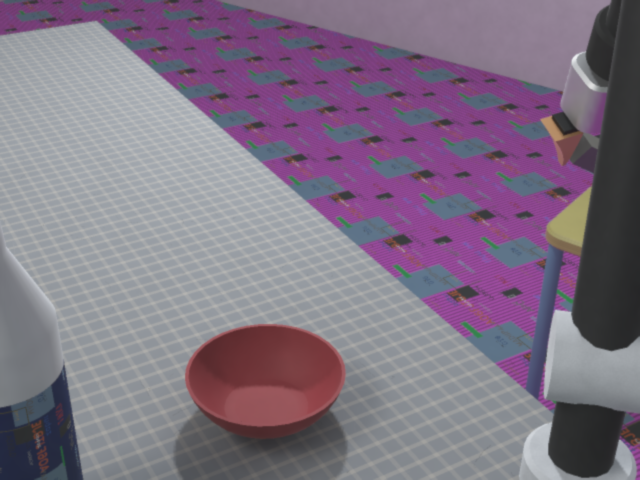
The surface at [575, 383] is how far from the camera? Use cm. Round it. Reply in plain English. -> The range from the camera to the surface at [575, 383] is 63 cm.
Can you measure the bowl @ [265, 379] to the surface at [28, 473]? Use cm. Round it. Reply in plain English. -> The estimated distance from the surface at [28, 473] to the bowl @ [265, 379] is 26 cm.
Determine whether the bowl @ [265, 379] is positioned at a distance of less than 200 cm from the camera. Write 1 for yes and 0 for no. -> 1
